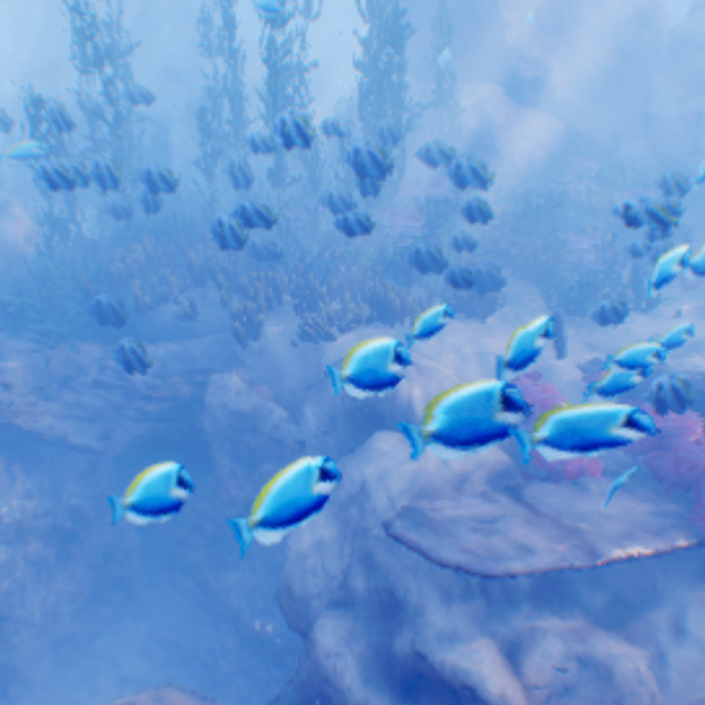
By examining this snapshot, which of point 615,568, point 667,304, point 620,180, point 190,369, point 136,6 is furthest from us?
point 136,6

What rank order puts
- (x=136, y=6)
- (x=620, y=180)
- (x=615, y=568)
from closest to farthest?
(x=615, y=568), (x=620, y=180), (x=136, y=6)

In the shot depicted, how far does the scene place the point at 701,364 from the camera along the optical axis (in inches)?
577

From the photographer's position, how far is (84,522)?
14843 mm

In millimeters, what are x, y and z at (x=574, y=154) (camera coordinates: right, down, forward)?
(6150, -5512, 23761)

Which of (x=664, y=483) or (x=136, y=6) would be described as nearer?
(x=664, y=483)

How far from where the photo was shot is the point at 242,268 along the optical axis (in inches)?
677

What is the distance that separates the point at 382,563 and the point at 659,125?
17448 millimetres

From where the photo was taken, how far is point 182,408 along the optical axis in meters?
14.5

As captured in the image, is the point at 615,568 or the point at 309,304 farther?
the point at 309,304

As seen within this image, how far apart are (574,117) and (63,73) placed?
25.6 meters

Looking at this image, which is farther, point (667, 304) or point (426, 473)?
point (667, 304)

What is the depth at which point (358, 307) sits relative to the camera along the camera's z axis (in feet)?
47.3

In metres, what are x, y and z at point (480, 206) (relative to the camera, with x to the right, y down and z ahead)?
(1.61, -1.85, 10.77)

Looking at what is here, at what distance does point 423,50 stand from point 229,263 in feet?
43.3

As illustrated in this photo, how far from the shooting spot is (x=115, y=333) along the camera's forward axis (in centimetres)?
1586

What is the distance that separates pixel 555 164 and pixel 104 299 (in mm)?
15863

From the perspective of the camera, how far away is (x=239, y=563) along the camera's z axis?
1409 centimetres

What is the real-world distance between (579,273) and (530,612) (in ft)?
34.7

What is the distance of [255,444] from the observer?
1375 centimetres

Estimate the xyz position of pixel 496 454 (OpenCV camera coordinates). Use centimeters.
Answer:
(195, 144, 1150)

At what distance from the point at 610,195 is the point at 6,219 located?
14.4 metres

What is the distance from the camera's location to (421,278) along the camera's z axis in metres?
16.7
